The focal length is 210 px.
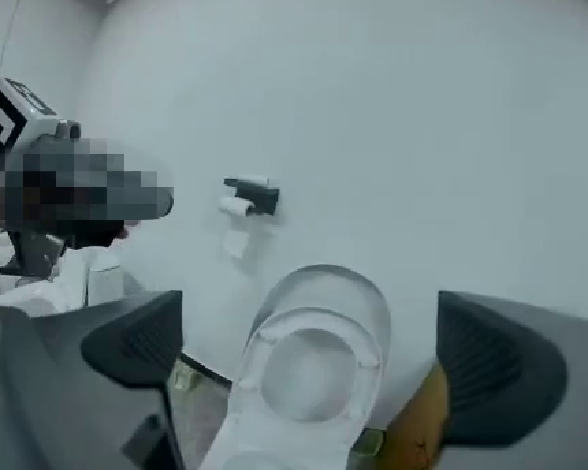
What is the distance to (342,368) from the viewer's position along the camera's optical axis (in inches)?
20.68

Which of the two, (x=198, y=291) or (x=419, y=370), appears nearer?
(x=419, y=370)

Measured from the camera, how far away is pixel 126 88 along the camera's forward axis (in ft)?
2.779

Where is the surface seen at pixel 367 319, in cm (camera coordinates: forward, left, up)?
(50.3, -18.2, -21.9)

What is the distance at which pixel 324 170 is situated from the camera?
0.616 m

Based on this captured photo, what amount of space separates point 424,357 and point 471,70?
39.94 inches

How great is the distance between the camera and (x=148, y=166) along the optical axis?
866 millimetres

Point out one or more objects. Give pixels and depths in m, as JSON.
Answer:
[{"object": "lid", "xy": [326, 286], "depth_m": 0.521}]

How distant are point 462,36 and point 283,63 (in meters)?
0.655

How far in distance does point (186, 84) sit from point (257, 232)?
74.2cm

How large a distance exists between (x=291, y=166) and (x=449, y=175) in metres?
0.499

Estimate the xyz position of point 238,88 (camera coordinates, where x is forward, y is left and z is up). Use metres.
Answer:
(0.639, 0.220, 0.545)

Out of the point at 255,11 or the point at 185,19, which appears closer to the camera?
the point at 255,11

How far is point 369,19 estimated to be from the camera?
43.7cm

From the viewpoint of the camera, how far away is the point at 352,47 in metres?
0.486

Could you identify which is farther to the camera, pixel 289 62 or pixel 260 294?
pixel 260 294

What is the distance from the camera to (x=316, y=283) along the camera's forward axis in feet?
1.721

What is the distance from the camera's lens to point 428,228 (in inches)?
21.91
